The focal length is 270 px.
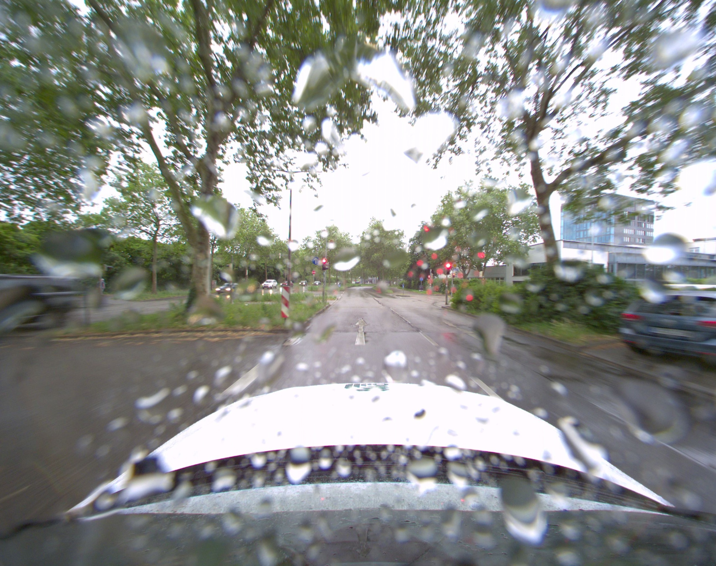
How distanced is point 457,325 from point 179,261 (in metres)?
36.9

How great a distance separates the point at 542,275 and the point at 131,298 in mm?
27827

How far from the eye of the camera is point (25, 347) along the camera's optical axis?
6680mm

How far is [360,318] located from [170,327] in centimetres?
664

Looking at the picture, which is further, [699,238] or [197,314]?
[699,238]

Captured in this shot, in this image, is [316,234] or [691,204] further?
[316,234]

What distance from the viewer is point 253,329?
836cm

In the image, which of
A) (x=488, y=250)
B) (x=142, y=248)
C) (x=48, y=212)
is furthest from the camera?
(x=488, y=250)

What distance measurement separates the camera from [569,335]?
7.25 meters

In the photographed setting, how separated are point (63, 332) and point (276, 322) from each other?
6465 mm

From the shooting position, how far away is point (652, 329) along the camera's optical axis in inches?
213

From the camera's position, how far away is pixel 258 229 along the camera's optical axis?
44.4 m

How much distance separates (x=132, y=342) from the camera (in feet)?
23.1

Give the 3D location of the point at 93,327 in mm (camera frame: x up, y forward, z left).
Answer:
(-1483, 8701, 8751)

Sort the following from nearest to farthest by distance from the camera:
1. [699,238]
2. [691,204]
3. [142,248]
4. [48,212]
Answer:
[691,204], [48,212], [142,248], [699,238]

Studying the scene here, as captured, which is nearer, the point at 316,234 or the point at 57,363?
the point at 57,363

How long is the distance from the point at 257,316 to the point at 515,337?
28.4 ft

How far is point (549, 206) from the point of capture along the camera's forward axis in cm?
1027

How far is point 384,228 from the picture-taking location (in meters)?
52.6

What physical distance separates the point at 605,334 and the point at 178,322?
13.2 m

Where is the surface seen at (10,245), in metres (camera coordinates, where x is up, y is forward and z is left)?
(2.46, 18.81, 24.78)

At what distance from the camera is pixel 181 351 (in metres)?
6.05

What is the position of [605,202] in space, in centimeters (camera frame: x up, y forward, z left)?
(307, 1062, -961)
